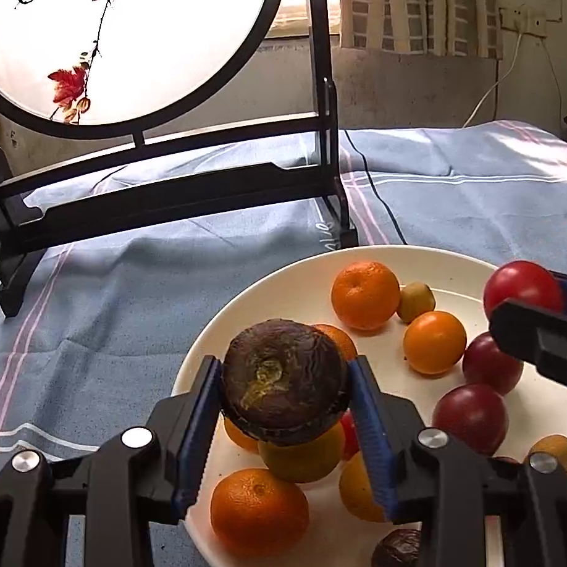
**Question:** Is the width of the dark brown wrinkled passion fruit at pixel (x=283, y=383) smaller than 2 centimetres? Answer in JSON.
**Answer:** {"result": false}

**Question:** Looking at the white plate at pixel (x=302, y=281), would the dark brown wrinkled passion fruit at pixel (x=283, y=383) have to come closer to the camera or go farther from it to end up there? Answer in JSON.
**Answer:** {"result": "farther"}

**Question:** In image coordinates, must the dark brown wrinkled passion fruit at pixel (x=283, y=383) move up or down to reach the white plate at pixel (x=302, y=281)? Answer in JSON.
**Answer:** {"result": "up"}

